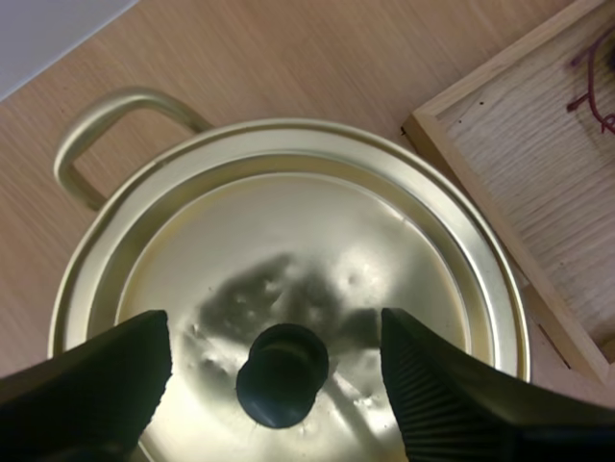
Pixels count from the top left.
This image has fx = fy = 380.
Input: Before I go further, how long is the black knob? Answer in a sentence.
Output: I'd say 3 cm.
Input: What gripper opening do I need for the black knob? Tell me briefly.
Output: Maybe 2 cm.
Input: How far away does the black knob sit from the point where this was shot? Tell me briefly.
Output: Somewhere near 11 cm.
